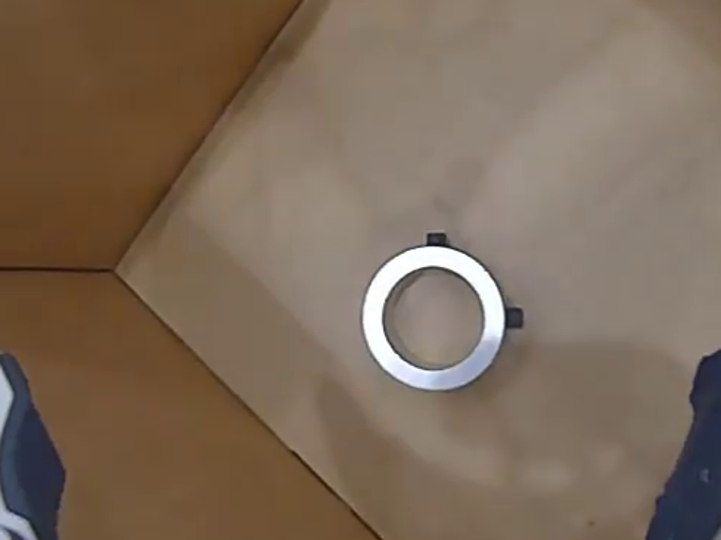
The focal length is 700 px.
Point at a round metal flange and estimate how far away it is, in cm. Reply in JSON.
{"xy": [435, 257], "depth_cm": 23.6}
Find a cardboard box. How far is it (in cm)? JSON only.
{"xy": [81, 30], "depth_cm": 19.3}
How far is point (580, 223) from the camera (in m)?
0.236
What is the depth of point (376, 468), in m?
0.262
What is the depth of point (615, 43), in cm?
22.9
